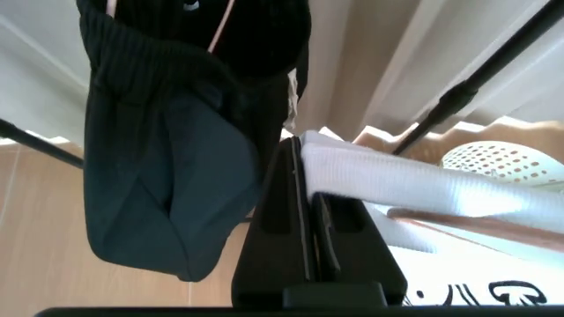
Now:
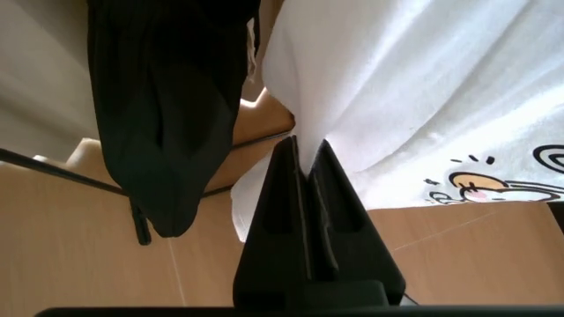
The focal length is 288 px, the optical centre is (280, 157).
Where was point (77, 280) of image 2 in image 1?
[100, 270]
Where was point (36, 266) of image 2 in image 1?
[72, 246]
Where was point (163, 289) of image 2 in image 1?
[172, 303]
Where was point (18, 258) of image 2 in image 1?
[61, 234]
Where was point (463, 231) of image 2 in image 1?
out of view
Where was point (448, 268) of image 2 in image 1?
out of view
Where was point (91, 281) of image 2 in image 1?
[111, 274]
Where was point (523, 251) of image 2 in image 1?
out of view
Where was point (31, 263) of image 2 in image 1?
[69, 242]
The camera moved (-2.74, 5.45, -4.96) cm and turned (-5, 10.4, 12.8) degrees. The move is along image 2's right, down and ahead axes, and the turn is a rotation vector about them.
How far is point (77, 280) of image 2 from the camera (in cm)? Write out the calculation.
Match in image 1: (100, 270)
Lens distortion: small
Corrected for the turn = (100, 270) rotated by (5, -10.4, -12.8) degrees = (58, 301)
Parallax in y = 301 - 280 = 21 px
Pixels from centre = 301 - 157 = 144 px
Depth = (focal length * move down - pixels from centre * move ahead) / parallax = (288 * 5.45 - 144 * (-4.96)) / 21 = (1569.6 - (-714.24)) / 21 = 2283.84 / 21 = 108.8 cm
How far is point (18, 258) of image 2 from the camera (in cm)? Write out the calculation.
Match in image 1: (61, 234)
Lens distortion: small
Corrected for the turn = (61, 234) rotated by (5, -10.4, -12.8) degrees = (-2, 277)
Parallax in x = -2 - 18 = -20 px
Pixels from centre = -2 - 280 = -282 px
Depth = (focal length * move right - pixels from centre * move ahead) / parallax = (288 * (-2.74) - (-282) * (-4.96)) / (-20) = (-789.12 - 1398.72) / (-20) = -2187.84 / (-20) = 109.4 cm
